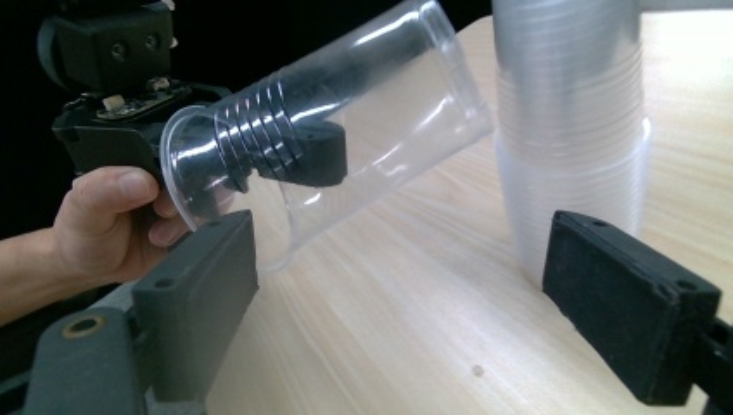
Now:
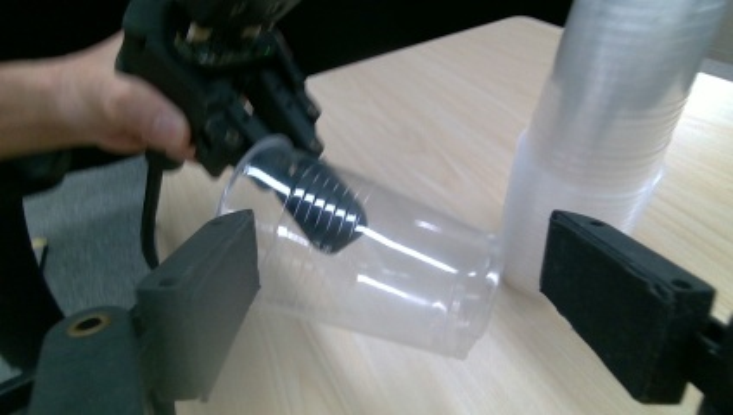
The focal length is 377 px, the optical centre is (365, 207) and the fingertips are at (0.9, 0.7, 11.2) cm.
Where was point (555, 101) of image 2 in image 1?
[511, 94]
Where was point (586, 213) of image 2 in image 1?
[587, 204]
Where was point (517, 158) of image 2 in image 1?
[499, 158]
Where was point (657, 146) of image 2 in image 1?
[632, 103]
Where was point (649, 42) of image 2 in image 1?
[574, 10]
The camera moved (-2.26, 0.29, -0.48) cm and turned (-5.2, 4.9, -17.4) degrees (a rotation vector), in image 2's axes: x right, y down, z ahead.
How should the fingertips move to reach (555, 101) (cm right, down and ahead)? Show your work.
Same point in image 1: (511, 94)
Lens distortion: small
With the camera's turn undone = (511, 94) rotated by (5.2, -4.9, 17.4) degrees = (510, 105)
Parallax in x = 510 - 555 = -45 px
Pixels from centre = 510 - 365 = 145 px
Depth = (focal length * move right - pixels from centre * move ahead) / parallax = (377 * (-2.26) - 145 * (-0.48)) / (-45) = (-852.02 - (-69.6)) / (-45) = -782.42 / (-45) = 17.4 cm
Right of the camera = (x - centre x) * depth / focal length = (555 - 365) * 17.4 / 377 = 8.8 cm
Down from the camera = (y - centre y) * depth / focal length = (101 - 207) * 17.4 / 377 = -4.9 cm
Offset = (right, down, depth) - fingertips = (8.8, -4.9, 17.4) - (0.9, 0.7, 11.2) = (7.9, -5.6, 6.2) cm
Between the fingers? no
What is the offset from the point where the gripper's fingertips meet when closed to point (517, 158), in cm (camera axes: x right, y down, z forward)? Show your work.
Same point in image 1: (499, 158)
Lens distortion: small
With the camera's turn undone = (499, 158) rotated by (5.2, -4.9, 17.4) degrees = (479, 162)
Parallax in x = 479 - 517 = -38 px
Pixels from centre = 479 - 365 = 114 px
Depth = (focal length * move right - pixels from centre * move ahead) / parallax = (377 * (-2.26) - 114 * (-0.48)) / (-38) = (-852.02 - (-54.72)) / (-38) = -797.3 / (-38) = 21.0 cm
Right of the camera = (x - centre x) * depth / focal length = (517 - 365) * 21.0 / 377 = 8.5 cm
Down from the camera = (y - centre y) * depth / focal length = (158 - 207) * 21.0 / 377 = -2.7 cm
Offset = (right, down, depth) - fingertips = (8.5, -2.7, 21.0) - (0.9, 0.7, 11.2) = (7.6, -3.4, 9.8) cm
Between the fingers? no
